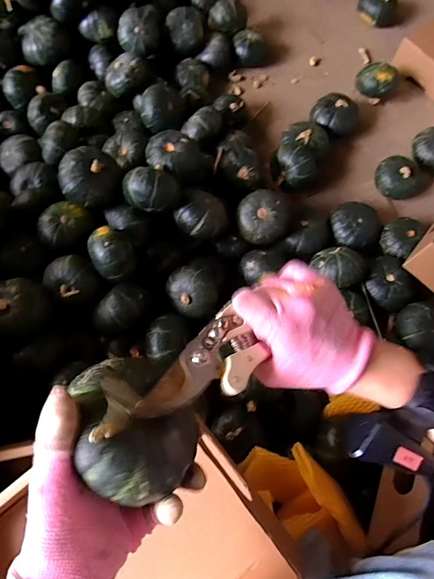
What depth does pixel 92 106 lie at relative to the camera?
0.71 meters

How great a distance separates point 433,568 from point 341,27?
3.196ft

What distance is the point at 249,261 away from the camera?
602mm

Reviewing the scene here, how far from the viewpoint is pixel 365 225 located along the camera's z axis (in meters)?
0.64

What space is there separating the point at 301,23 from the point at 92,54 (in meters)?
0.47

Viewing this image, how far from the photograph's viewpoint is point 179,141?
58.0 centimetres

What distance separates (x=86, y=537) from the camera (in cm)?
23.2

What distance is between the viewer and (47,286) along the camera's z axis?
0.53 metres

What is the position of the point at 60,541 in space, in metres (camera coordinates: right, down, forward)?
(-0.091, 0.147, 0.221)

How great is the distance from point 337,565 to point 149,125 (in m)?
0.72

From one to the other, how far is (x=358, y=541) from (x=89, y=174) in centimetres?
57.2

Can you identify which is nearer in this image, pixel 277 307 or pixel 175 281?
pixel 277 307

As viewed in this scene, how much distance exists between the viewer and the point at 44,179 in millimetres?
619

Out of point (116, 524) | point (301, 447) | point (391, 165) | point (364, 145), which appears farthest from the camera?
point (364, 145)

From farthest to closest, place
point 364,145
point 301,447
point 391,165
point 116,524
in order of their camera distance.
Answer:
1. point 364,145
2. point 391,165
3. point 301,447
4. point 116,524

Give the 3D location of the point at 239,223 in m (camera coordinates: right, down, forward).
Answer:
(0.036, -0.108, 0.617)

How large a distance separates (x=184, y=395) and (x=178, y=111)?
0.59m

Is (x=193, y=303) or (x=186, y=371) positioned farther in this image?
(x=193, y=303)

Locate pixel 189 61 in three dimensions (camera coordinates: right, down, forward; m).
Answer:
(-0.056, -0.459, 0.762)

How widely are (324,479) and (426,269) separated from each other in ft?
1.10

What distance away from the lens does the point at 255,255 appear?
61.0 cm

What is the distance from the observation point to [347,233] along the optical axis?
645 mm

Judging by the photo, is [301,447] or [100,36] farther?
[100,36]
